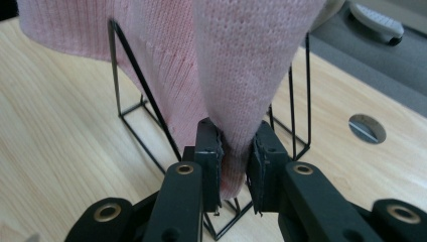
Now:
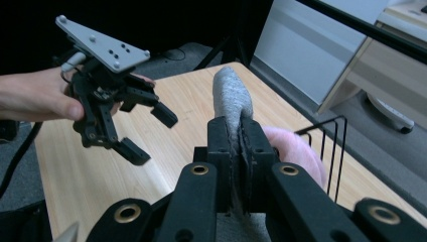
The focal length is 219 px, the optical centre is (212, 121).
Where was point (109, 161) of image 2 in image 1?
out of view
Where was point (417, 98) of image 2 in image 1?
out of view
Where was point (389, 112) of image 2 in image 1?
[375, 24]
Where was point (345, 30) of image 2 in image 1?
out of view
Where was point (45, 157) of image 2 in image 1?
out of view
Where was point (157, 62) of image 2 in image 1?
hidden
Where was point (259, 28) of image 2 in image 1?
out of view
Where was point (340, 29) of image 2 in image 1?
out of view
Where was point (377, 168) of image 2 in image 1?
hidden
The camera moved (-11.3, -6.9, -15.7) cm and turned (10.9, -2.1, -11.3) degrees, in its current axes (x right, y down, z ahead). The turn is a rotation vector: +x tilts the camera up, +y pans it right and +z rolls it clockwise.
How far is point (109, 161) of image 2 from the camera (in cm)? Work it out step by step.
Match in image 1: out of view, so can't triangulate
Depth ≈ 41.6 cm
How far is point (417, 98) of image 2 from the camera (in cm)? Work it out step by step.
Match in image 1: out of view, so can't triangulate
Depth ≈ 112.3 cm
